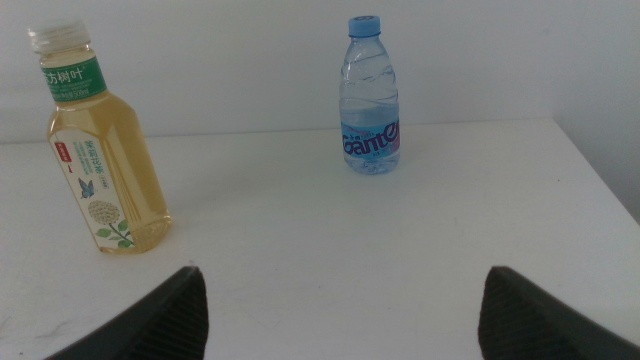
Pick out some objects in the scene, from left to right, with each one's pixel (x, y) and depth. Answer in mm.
- yellow tea bottle: [97, 140]; 360 mm
- clear plastic water bottle: [368, 99]; 467 mm

